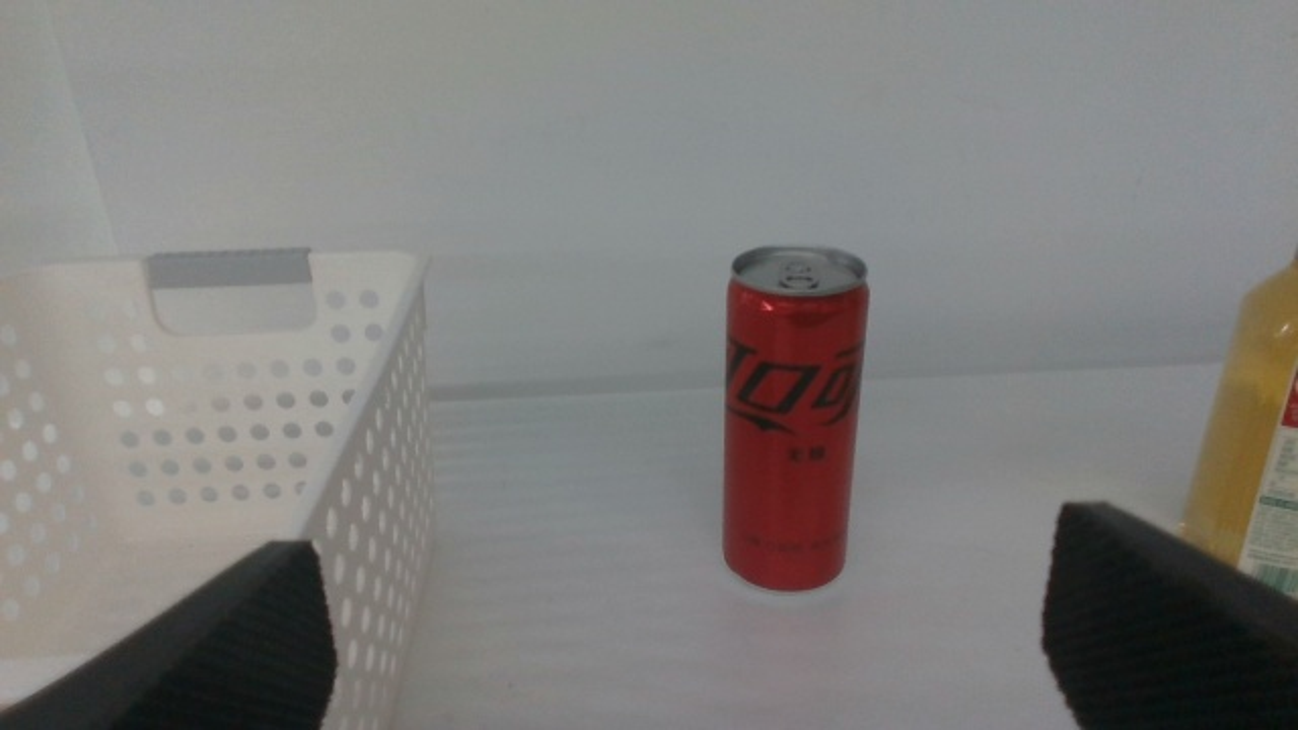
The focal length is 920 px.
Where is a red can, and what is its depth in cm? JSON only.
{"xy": [798, 414], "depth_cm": 35.4}
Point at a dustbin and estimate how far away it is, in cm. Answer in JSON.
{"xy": [203, 467], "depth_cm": 42.7}
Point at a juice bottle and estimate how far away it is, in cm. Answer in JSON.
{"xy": [1256, 439], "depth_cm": 36.8}
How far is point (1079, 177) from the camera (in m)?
0.588
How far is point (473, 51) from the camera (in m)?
0.518
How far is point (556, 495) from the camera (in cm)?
48.6
